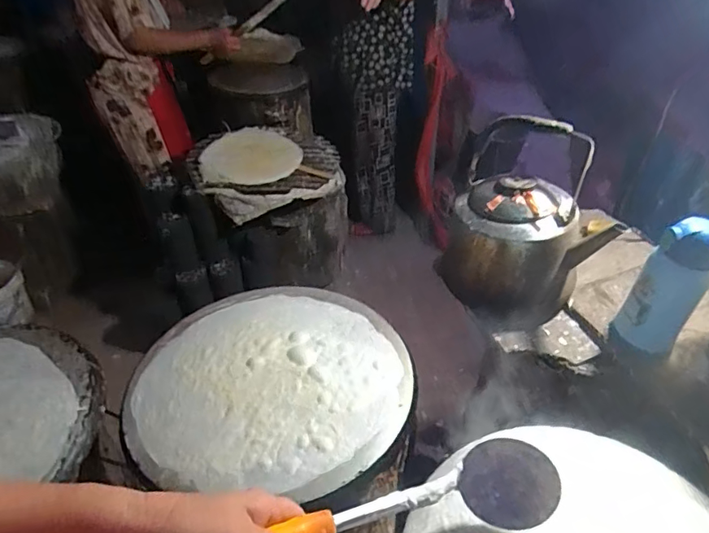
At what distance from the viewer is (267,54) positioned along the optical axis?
1.917 meters

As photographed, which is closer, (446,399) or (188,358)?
(188,358)

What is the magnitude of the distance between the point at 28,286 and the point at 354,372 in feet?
6.161

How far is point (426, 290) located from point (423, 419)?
0.468m

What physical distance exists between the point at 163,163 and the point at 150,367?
1499mm

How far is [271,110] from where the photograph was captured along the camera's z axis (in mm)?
1912

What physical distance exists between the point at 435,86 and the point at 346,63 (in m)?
0.393

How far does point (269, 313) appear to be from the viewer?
833 mm

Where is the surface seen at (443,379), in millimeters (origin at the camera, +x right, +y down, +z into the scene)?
(325, 408, 1858)

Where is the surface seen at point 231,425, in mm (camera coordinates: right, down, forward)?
(-152, 197, 650)

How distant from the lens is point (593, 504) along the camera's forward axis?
0.550 meters

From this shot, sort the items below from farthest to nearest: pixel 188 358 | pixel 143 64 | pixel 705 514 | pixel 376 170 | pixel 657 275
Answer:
1. pixel 376 170
2. pixel 143 64
3. pixel 188 358
4. pixel 657 275
5. pixel 705 514

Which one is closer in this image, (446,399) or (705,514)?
(705,514)

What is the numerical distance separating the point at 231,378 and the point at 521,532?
0.399m

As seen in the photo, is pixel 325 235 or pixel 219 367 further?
pixel 325 235

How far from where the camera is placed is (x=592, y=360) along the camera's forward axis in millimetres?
740

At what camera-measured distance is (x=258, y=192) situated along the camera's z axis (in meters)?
1.611

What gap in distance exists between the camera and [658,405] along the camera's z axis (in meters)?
0.678

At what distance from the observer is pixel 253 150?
1.702 meters

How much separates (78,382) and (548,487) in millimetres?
586

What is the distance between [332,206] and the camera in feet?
5.956

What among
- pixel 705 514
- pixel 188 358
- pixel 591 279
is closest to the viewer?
pixel 705 514

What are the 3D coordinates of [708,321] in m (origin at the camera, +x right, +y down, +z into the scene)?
(0.542, 0.084, 0.765)
